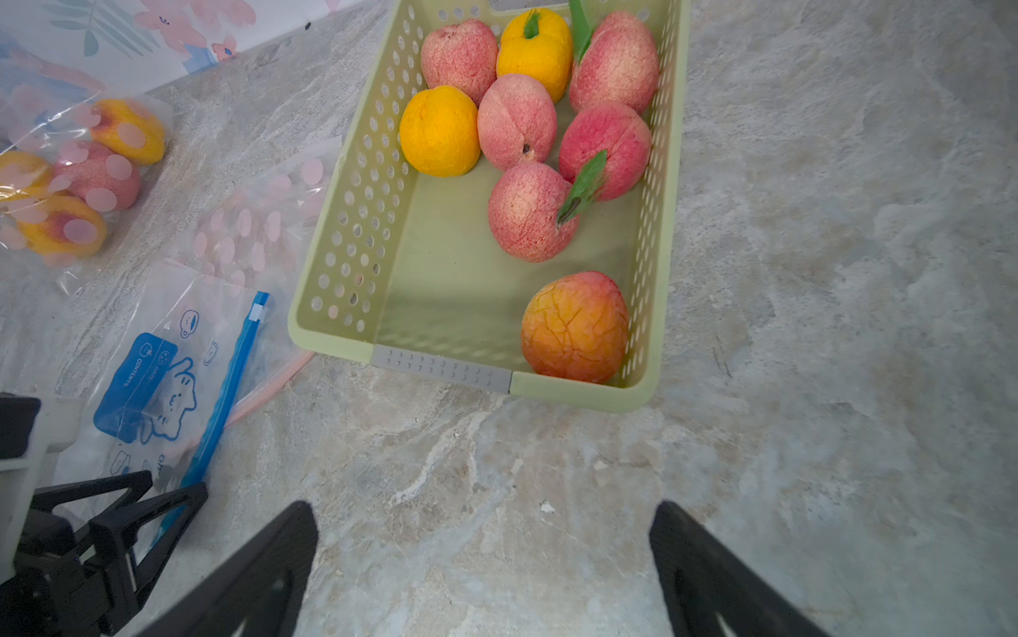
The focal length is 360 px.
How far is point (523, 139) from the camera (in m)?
0.268
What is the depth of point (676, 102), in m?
0.217
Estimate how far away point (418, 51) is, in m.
0.316
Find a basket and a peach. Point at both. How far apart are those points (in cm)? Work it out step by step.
Basket: pixel (340, 221), depth ≈ 25.5 cm
Peach: pixel (576, 325), depth ≈ 20.7 cm
Difference in the image plane ≈ 17.0 cm
Depth difference = 25.5 − 20.7 = 4.8 cm
Total distance = √(difference in the image plane² + depth difference²) = √(17.0² + 4.8²) = 17.7 cm
